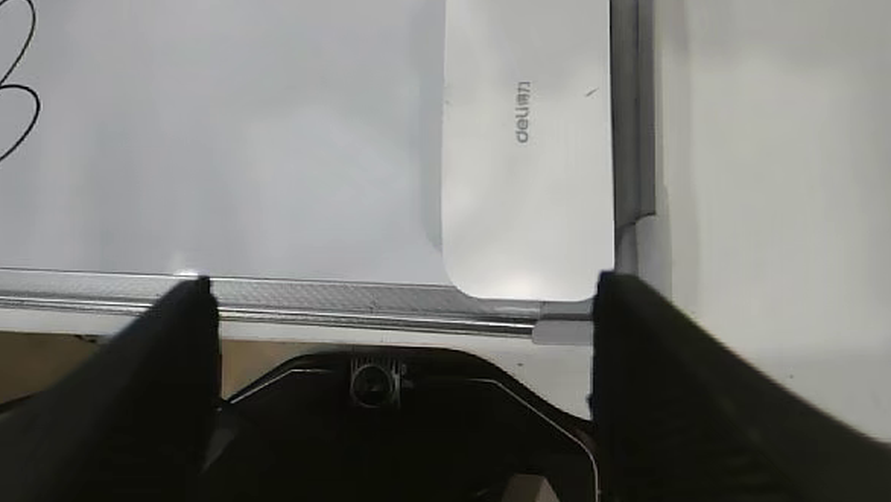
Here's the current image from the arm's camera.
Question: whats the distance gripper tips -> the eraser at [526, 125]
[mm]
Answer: 161

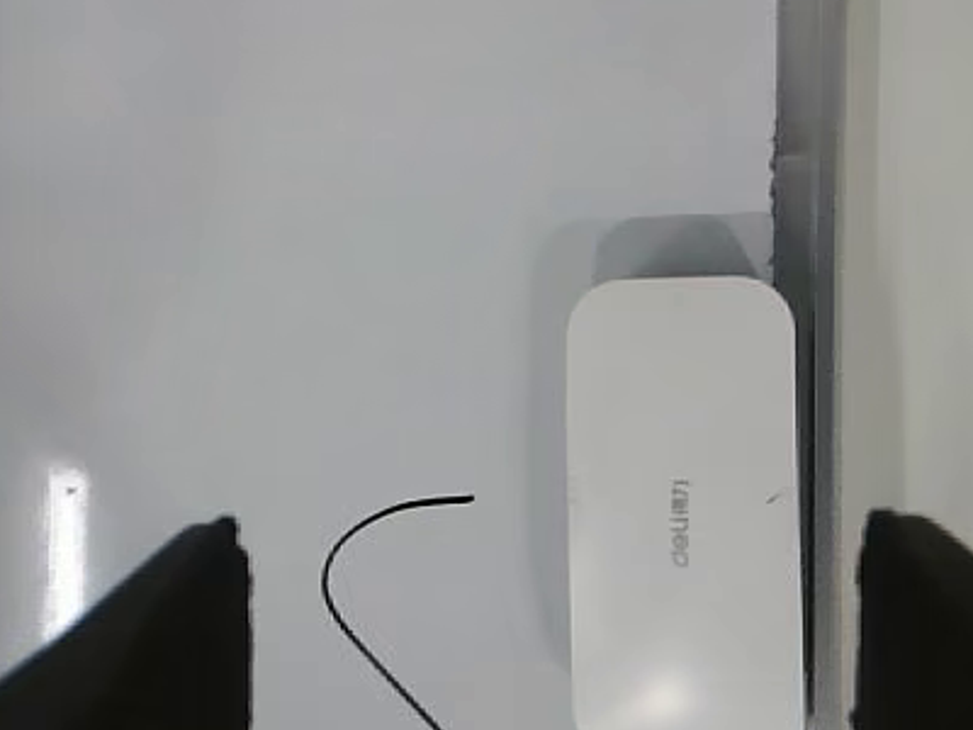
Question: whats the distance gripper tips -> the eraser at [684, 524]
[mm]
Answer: 222

